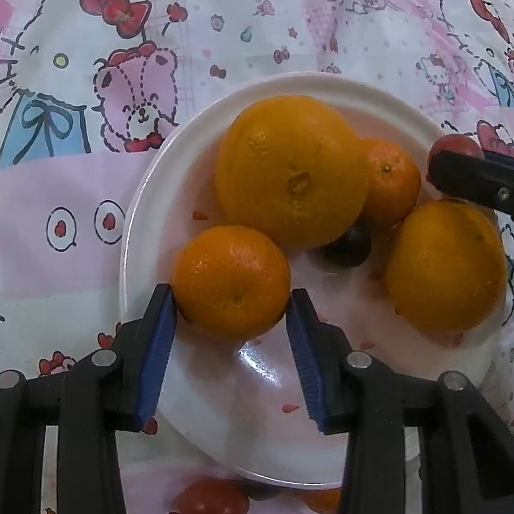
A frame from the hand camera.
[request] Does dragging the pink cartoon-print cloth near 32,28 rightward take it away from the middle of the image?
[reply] no
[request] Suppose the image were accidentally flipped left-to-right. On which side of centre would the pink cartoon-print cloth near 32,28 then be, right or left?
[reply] right
